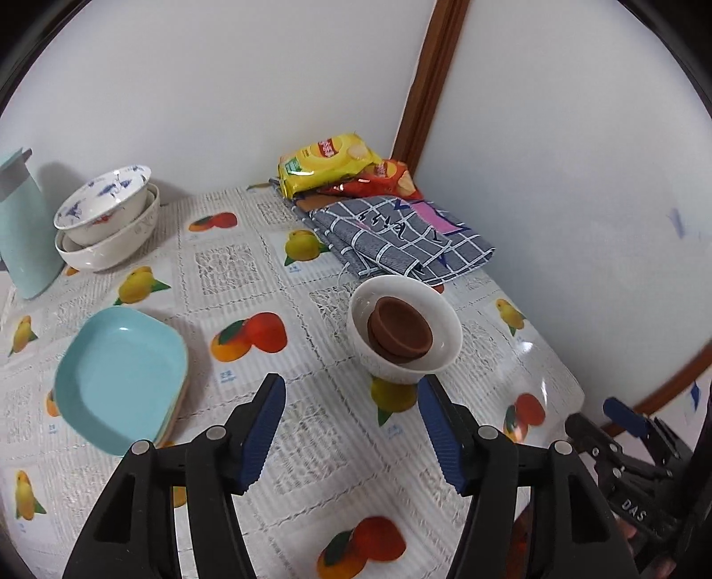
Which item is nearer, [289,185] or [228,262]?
[228,262]

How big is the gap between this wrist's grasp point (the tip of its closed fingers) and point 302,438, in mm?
132

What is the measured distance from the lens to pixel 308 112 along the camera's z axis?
0.45 m

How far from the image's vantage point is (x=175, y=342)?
21.9 cm

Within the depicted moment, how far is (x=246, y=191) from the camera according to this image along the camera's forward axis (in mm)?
472

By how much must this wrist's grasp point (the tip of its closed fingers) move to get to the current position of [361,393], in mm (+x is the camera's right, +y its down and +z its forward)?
(11, 49, 137)

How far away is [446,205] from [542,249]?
270 mm

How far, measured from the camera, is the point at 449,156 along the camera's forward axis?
55.8 centimetres

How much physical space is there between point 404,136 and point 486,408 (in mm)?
644

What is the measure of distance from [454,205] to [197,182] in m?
0.58

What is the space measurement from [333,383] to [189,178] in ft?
1.51

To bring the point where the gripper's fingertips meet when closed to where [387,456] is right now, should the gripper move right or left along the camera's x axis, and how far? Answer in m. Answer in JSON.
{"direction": "right", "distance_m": 0.034}

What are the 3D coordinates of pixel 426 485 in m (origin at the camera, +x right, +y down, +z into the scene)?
(0.071, 0.166, 0.214)

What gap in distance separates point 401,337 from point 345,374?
7.0 cm

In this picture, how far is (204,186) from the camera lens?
1.455ft

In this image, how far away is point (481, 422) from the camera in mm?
267

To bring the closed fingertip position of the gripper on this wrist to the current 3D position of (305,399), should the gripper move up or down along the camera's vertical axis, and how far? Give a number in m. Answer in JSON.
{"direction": "down", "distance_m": 0.051}

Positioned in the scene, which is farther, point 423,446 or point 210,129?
point 210,129

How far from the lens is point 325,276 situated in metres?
0.36

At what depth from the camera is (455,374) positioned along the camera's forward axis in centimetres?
30.2

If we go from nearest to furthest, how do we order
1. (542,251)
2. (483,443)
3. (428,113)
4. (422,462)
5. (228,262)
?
1. (483,443)
2. (422,462)
3. (228,262)
4. (542,251)
5. (428,113)

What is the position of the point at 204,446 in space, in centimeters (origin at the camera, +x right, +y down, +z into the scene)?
(-4.3, 4.0, 6.5)

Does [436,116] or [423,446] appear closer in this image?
[423,446]

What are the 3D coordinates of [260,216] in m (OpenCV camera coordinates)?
(-0.153, -0.158, 0.424)

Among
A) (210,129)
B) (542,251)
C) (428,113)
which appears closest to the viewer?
(210,129)

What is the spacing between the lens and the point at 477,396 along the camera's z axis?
0.946ft

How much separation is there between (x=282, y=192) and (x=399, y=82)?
0.41m
